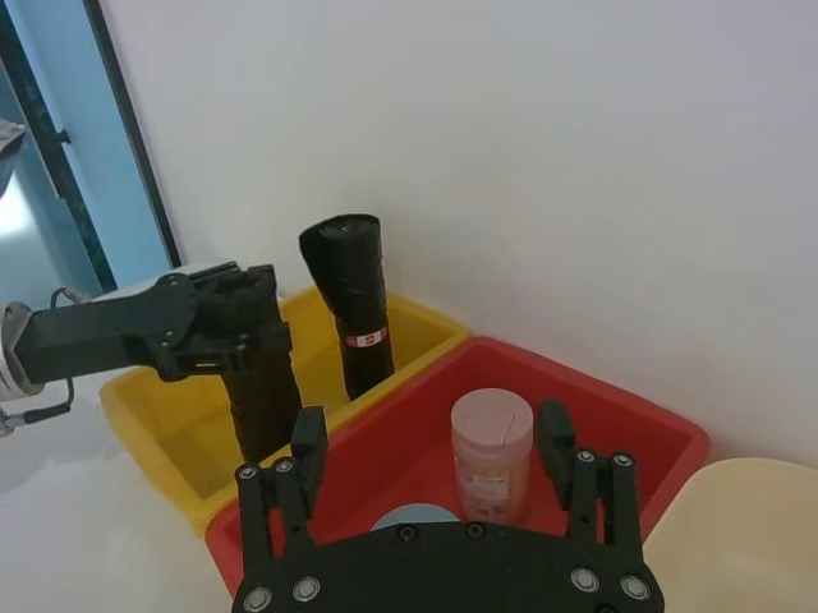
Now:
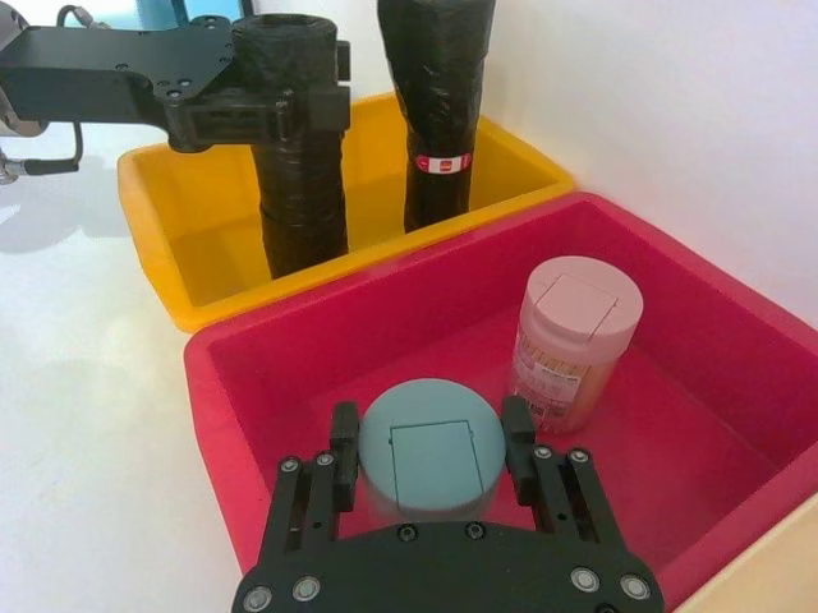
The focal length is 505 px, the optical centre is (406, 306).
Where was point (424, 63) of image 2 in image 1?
[340, 275]
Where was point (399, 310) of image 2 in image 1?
[361, 462]
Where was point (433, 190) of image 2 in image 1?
[364, 359]
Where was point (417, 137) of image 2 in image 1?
[344, 324]
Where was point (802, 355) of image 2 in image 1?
[646, 421]
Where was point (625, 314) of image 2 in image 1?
[522, 423]
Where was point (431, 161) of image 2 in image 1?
[358, 338]
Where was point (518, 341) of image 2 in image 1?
[456, 463]
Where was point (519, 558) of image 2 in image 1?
on the gripper
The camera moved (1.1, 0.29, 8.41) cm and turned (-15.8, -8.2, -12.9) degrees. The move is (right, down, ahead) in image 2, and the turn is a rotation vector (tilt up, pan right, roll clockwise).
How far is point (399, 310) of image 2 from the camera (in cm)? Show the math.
Same point in image 1: (361, 462)
Lens distortion: small
Corrected for the turn = (361, 462) rotated by (15.8, 8.2, 12.9) degrees = (417, 313)
Disparity in x = 417 - 399 = 18 px
Pixels from centre = 417 - 406 = 11 px
Depth = (focal length × move right - pixels from centre × move ahead) / disparity = (505 × 1.1 - 11 × 8.41) / 18 = (555.5 - 92.51) / 18 = 462.99 / 18 = 25.7 cm
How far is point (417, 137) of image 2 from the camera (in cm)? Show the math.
Same point in image 1: (344, 324)
Lens distortion: small
Corrected for the turn = (344, 324) rotated by (15.8, 8.2, 12.9) degrees = (429, 177)
Disparity in y = 177 - 137 = 40 px
Pixels from centre = 177 - 306 = -129 px
Depth = (focal length × move down - pixels from centre × move ahead) / disparity = (505 × 0.29 - (-129) × 8.41) / 40 = (146.45 - (-1084.89)) / 40 = 1231.34 / 40 = 30.8 cm
